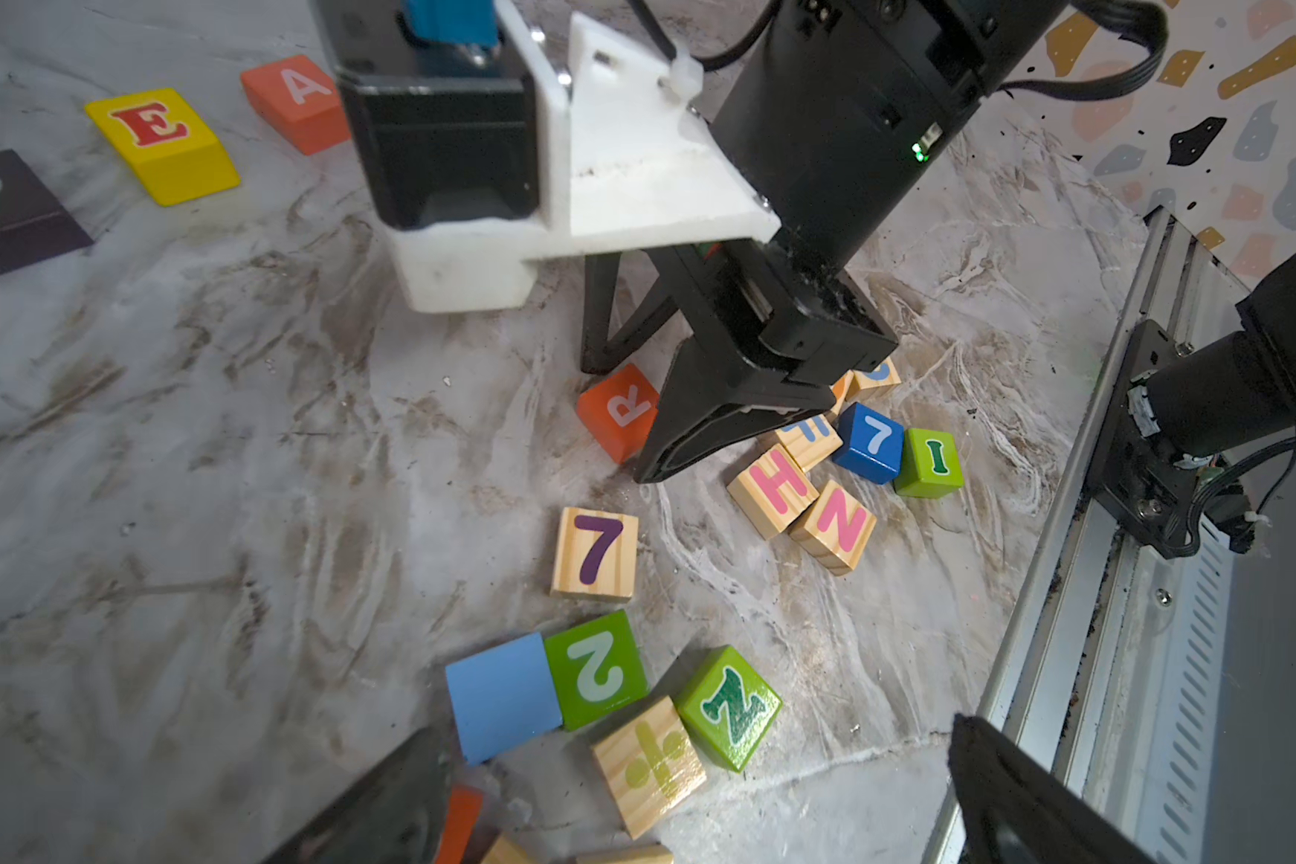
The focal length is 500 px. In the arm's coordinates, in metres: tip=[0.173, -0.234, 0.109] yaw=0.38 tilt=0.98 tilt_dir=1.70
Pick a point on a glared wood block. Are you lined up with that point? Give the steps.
Glared wood block: pixel (731, 704)
Going straight down, the gripper lands at: (620, 741)
Error right in the image ≈ 0.038 m
Error up in the image ≈ 0.011 m
Image right, in the arm's axes = (cos(yaw), sin(yaw)) = (cos(0.38), sin(0.38)) = (0.929, 0.371)
Image up, in the arm's axes = (-sin(yaw), cos(yaw)) = (-0.371, 0.929)
Move = error right × image right + error up × image up = 0.038 × (0.929, 0.371) + 0.011 × (-0.371, 0.929) = (0.031, 0.024) m
Goal = tip + move = (0.173, -0.234) + (0.031, 0.024) = (0.204, -0.210) m
Distance to move = √(0.031² + 0.024²) = 0.039 m
Lined up (within 0.02 m)? 0.039 ≥ 0.02, so no
